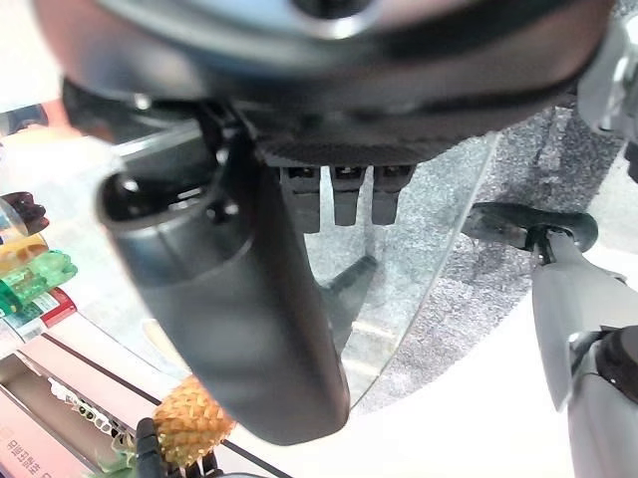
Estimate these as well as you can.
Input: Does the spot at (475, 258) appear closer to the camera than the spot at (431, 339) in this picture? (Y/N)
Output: Y
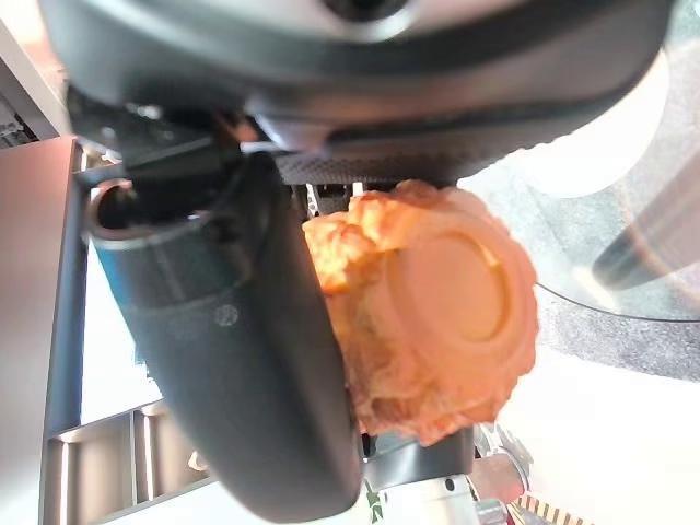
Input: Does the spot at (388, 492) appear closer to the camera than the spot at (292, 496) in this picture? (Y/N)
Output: N
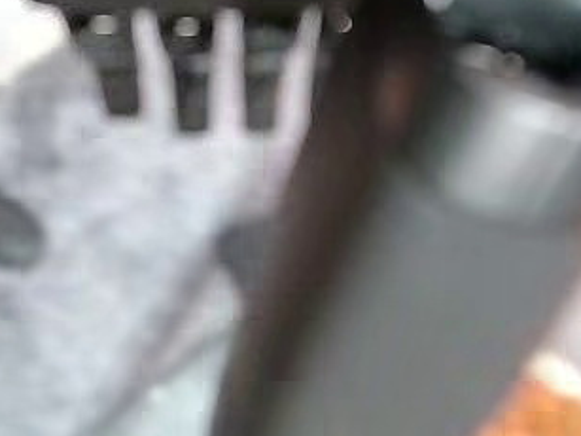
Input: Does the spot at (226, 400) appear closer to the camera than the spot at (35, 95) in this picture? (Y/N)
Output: Y
